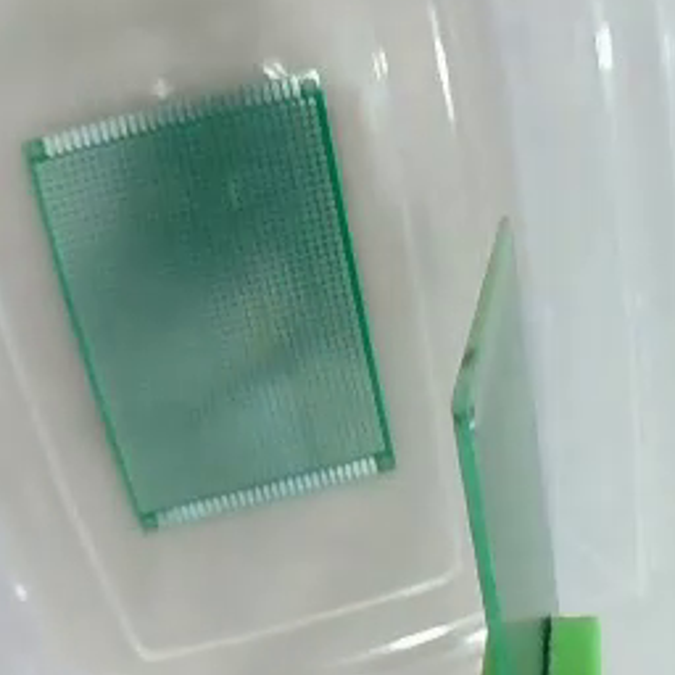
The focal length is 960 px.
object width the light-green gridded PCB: 8 cm
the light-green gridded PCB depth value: 25 cm
